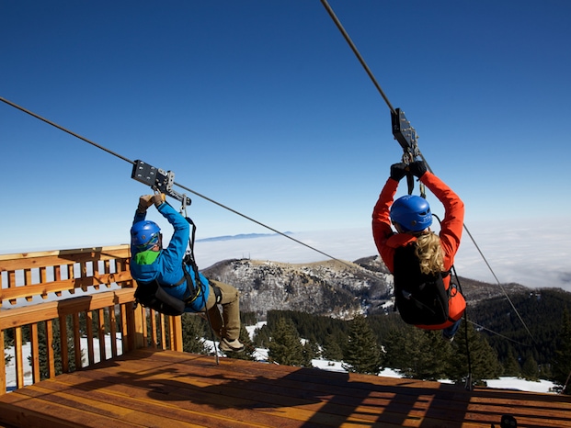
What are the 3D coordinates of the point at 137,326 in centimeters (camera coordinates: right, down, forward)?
(-236, 180, 597)

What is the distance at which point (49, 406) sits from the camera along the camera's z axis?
12.8 feet

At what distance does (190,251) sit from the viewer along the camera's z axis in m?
4.68

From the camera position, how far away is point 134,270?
426 centimetres

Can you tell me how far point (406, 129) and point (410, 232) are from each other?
1.01 meters

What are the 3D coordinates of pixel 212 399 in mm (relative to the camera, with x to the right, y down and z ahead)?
(-756, 1943, 3879)

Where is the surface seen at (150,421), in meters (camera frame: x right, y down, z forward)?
(-1.24, 1.91, 3.42)

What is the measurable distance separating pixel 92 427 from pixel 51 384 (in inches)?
64.8

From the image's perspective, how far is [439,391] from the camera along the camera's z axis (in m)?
3.74

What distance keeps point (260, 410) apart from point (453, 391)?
1988 mm

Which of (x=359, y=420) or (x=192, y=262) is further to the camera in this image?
(x=192, y=262)

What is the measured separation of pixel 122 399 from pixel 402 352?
181 ft

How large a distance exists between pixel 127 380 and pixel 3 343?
4.67 ft

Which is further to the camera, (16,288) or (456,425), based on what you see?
(16,288)

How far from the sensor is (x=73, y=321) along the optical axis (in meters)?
4.86

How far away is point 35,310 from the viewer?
15.2ft

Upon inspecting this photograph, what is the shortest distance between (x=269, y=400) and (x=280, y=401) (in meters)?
0.12

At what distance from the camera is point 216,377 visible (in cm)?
454

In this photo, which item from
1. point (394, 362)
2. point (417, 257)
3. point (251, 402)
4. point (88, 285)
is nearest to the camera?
point (417, 257)

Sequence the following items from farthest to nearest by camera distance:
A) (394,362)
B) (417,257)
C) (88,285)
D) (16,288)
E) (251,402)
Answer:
(394,362) > (88,285) > (16,288) > (251,402) > (417,257)

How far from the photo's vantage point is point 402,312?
3192mm

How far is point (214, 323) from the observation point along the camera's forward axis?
5668 millimetres

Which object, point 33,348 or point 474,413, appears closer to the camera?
point 474,413
